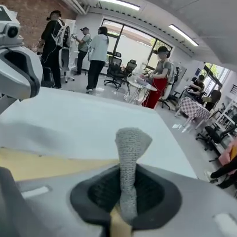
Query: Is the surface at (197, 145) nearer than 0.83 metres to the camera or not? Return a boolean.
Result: False
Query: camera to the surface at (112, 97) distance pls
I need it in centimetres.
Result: About 251.4 centimetres.
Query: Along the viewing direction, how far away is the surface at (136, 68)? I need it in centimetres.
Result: 387.3 centimetres.
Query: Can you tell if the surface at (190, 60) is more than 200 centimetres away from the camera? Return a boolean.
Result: True
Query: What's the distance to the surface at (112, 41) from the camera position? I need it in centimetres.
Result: Estimated at 319.8 centimetres.
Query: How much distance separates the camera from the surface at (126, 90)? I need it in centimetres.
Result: The depth is 316.5 centimetres.
